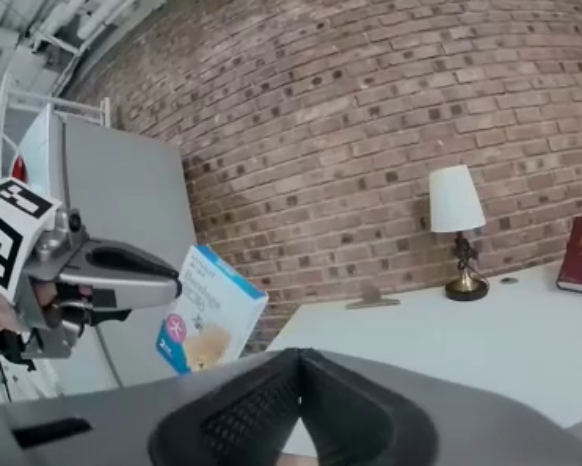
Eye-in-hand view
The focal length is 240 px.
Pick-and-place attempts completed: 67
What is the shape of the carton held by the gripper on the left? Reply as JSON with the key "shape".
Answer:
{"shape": "rectangular box"}
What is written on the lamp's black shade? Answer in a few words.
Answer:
The shade is white, with no visible writing.
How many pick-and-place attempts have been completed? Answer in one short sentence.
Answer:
67 pick-and-place attempts have been completed.
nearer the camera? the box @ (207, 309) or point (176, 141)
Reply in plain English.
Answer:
Between the box @ (207, 309) and point (176, 141), the one more in the foreground is the box @ (207, 309).
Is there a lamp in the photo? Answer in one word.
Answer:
Yes
